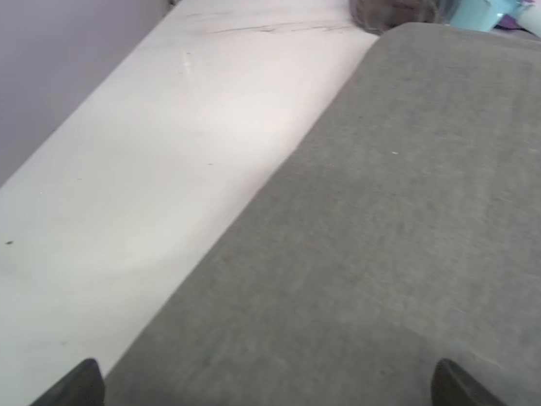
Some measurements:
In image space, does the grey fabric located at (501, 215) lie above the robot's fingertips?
yes
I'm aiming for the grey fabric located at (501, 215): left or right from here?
right
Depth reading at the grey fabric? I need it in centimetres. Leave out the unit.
13.6
